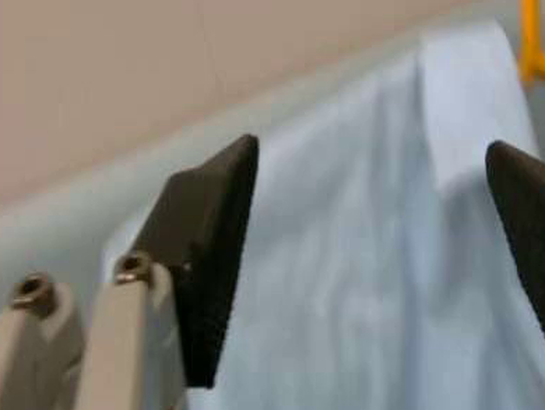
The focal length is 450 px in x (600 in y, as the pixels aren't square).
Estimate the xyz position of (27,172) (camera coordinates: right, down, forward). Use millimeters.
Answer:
(-323, -34, 651)

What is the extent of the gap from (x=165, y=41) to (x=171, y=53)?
1.4 cm

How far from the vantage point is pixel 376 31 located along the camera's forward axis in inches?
27.25

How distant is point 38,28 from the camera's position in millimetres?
602

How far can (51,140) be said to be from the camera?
25.38 inches

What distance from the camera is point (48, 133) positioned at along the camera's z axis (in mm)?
642

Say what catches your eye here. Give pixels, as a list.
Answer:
- shirt (352, 115)

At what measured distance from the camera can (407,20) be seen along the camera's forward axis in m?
0.693

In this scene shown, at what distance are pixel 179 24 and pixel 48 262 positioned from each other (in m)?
0.283

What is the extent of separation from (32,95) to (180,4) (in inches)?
8.21

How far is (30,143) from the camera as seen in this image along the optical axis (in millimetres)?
641

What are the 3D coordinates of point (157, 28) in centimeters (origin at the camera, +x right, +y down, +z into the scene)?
(-15.3, -17.9, 62.8)

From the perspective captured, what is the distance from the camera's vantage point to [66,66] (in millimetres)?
622

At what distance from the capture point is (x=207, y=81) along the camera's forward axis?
663mm

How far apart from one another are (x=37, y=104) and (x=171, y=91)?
0.548 feet
